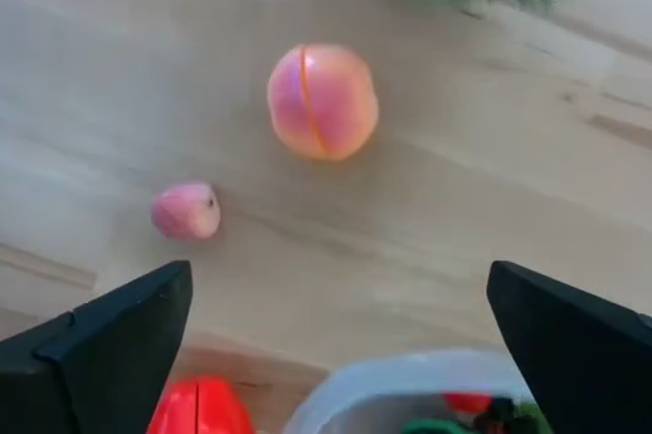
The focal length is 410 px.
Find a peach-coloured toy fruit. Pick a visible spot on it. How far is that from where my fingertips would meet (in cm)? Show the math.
Where the fingertips would meet: pixel (350, 283), depth: about 11.0 cm
Peach-coloured toy fruit: pixel (322, 98), depth: about 17.7 cm
Forward = object depth - fingertip depth = 17.7 - 11.0 = 6.7 cm
Right of the fingertips: about -0.6 cm
Down from the fingertips: about -6.8 cm
Total distance = sqrt(forward^2 + right^2 + down^2) = sqrt(6.7^2 + (-0.6)^2 + (-6.8)^2) = 9.6 cm
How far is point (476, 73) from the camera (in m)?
0.22
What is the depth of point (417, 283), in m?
0.23
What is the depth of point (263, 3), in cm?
21.1
